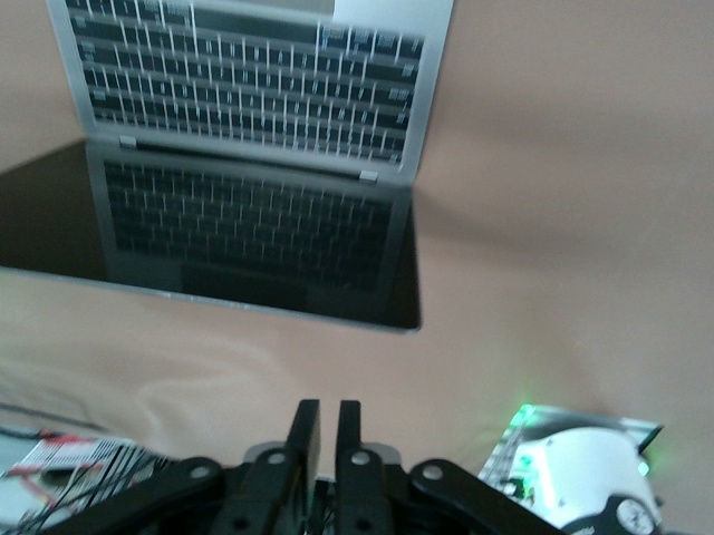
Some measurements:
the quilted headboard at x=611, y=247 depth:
Not in the image
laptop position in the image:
x=245, y=110
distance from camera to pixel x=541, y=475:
22.7 inches
